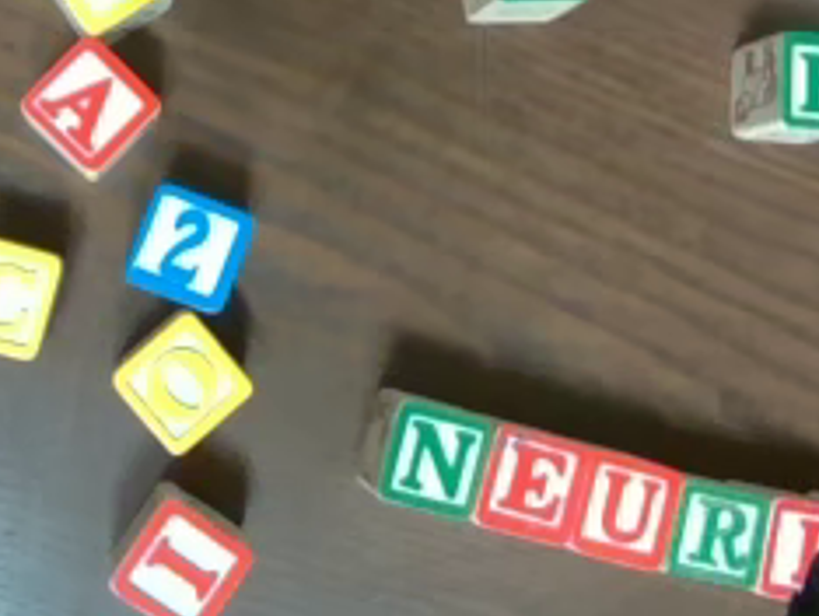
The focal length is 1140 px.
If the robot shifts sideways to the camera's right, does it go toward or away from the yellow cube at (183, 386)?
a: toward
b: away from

b: away from

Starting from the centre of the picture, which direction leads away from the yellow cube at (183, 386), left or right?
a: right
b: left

a: right

